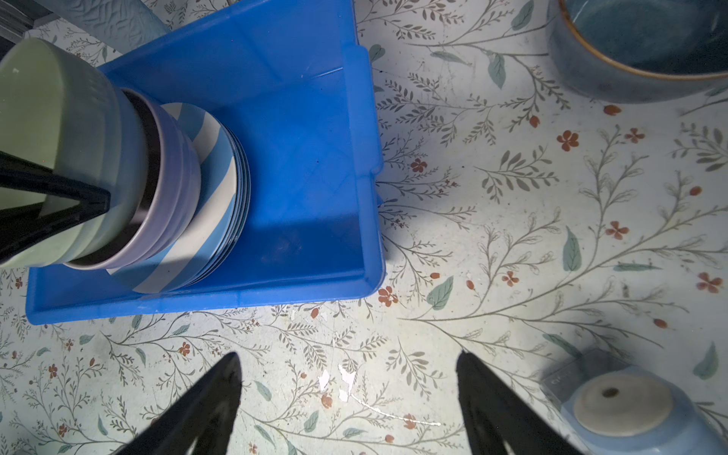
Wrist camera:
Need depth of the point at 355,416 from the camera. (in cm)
about 24.6 centimeters
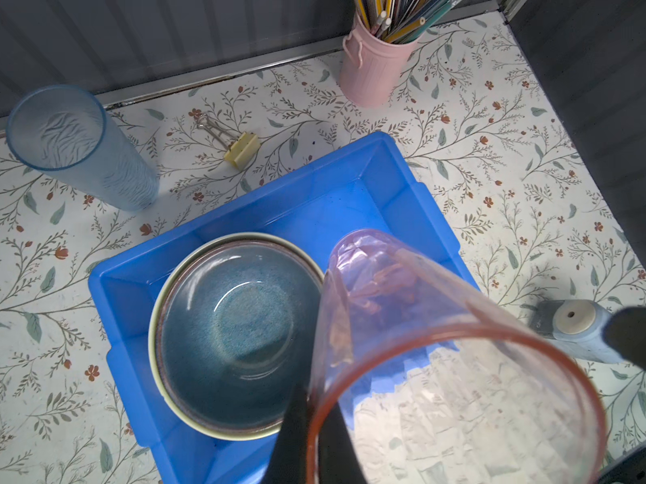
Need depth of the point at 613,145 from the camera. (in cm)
about 51.8 centimeters
